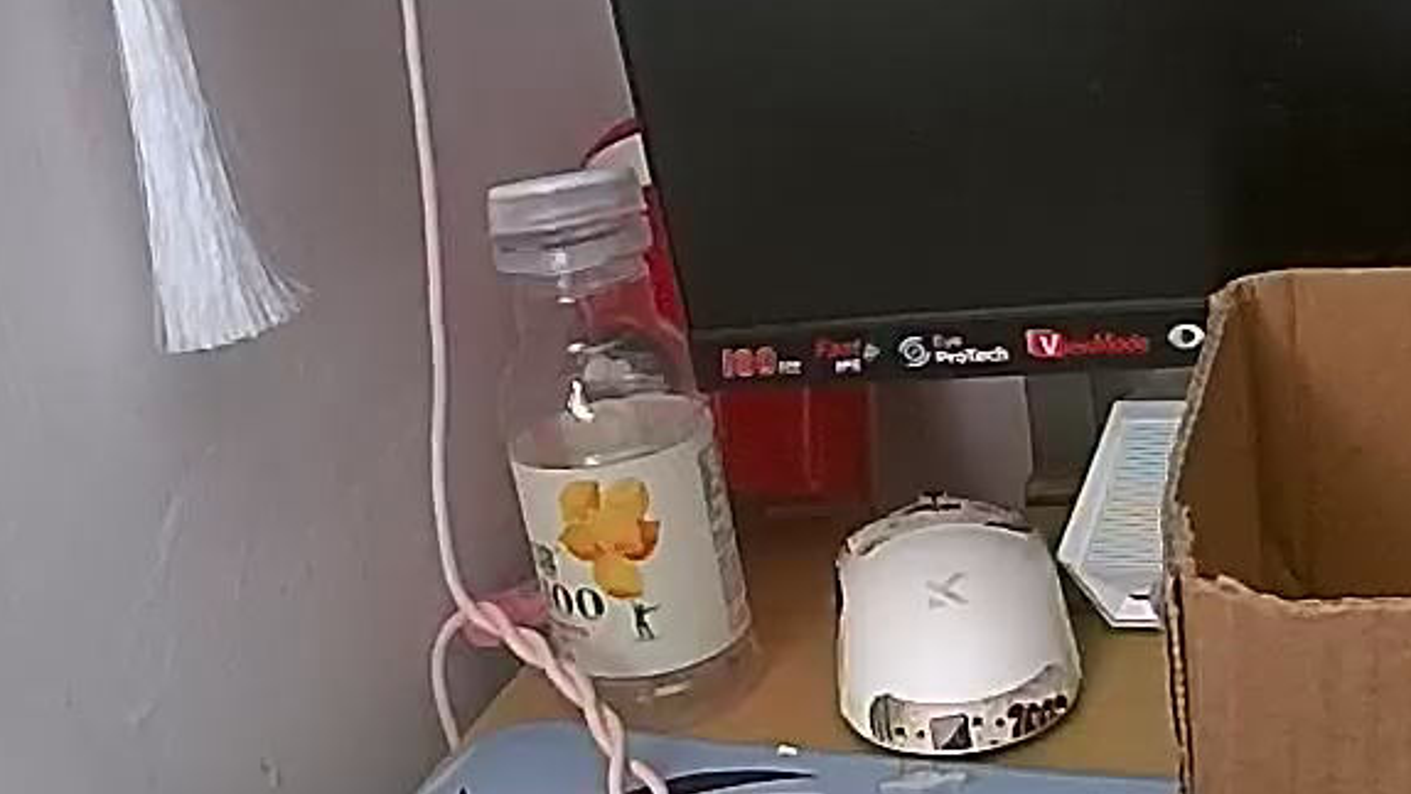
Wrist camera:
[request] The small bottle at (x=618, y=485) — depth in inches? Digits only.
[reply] 15.1
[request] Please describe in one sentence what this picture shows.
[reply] A transparent bottle with a pale label, a white computer mouse and an open cardboard box are in front of a dark monitor, with a pink cable and a white tassel hanging near a plain wall on the left.
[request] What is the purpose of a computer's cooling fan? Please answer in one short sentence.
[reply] It moves air to carry heat away from the components.
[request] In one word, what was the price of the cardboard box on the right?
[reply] Unknown
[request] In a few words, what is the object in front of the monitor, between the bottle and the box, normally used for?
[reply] Controlling a computer's pointer
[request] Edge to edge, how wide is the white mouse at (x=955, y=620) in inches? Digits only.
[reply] 2.4
